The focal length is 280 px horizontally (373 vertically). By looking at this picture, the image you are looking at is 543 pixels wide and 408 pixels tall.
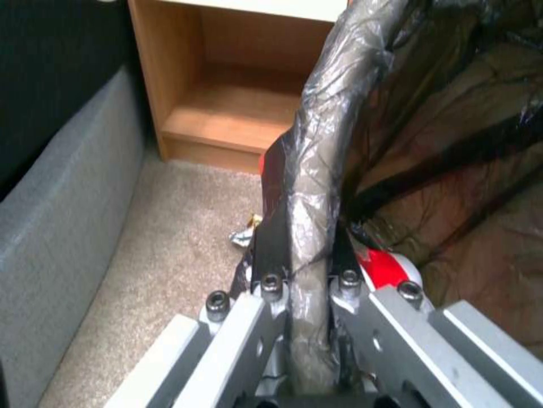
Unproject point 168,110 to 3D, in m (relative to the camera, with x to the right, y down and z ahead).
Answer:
(-0.232, -0.162, 0.637)

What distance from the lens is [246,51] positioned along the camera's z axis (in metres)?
0.785

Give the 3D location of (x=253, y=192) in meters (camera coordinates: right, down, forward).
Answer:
(-0.038, -0.020, 0.621)

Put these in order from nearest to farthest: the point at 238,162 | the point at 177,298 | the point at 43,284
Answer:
the point at 43,284 < the point at 177,298 < the point at 238,162

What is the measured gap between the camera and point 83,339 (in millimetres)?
432

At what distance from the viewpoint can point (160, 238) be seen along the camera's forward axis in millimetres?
547

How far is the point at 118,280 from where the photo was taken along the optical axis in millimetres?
492

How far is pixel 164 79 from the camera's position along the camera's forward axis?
60.3cm

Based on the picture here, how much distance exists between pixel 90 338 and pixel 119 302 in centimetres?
5.6

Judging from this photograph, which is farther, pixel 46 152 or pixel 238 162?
pixel 238 162

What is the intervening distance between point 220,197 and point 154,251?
6.32 inches

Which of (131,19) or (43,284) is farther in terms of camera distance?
(131,19)

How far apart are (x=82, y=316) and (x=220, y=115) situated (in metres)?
0.410

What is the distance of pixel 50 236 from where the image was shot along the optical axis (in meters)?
0.361

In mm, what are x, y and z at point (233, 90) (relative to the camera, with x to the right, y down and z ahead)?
(-94, -223, 726)

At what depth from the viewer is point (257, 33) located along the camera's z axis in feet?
2.478

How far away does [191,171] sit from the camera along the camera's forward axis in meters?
0.652

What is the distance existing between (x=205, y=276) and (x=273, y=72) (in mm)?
492

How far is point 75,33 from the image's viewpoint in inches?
15.74

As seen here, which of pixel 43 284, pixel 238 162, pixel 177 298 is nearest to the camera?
pixel 43 284

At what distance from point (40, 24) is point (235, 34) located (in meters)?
0.494

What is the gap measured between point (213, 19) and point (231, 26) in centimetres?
5.0
